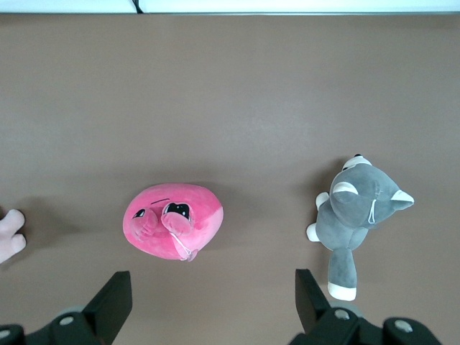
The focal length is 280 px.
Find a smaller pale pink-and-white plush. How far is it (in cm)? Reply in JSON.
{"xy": [11, 233], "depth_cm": 57.4}
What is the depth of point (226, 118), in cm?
59.6
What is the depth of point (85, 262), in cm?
62.2
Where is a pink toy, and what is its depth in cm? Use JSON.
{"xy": [173, 219], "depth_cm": 43.1}
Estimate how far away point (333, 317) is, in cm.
10.3
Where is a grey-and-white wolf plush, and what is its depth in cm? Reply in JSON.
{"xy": [356, 211], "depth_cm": 47.5}
